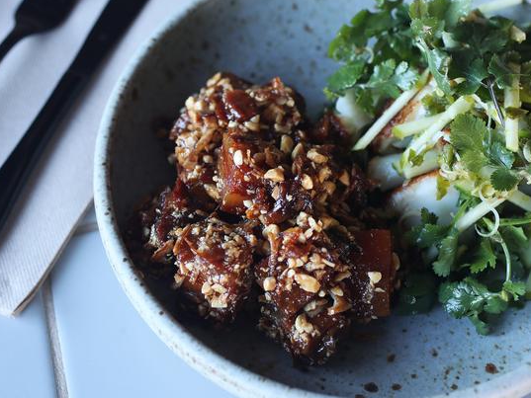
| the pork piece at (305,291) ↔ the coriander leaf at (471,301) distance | 7.6 centimeters |
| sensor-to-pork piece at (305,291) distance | 42.9 centimeters |
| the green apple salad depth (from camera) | 44.5 centimeters |
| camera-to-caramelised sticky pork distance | 43.9 centimeters |
